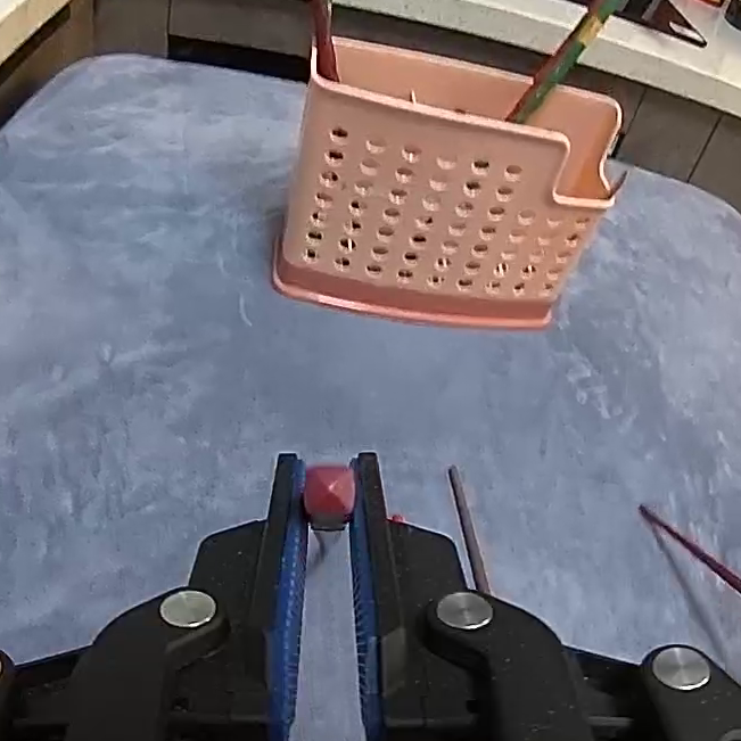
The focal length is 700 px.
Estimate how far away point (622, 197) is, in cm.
59.8
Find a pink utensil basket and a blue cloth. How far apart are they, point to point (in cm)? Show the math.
Pink utensil basket: pixel (428, 206), depth ~ 37.8 cm
Blue cloth: pixel (74, 386), depth ~ 35.0 cm
Difference across the image ~ 21.1 cm
Depth difference = 37.8 - 35.0 = 2.8 cm
Distance = sqrt(difference across the image**2 + depth difference**2) = sqrt(21.1**2 + 2.8**2) = 21.3 cm
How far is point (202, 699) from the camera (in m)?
0.067
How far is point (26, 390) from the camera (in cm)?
34.0
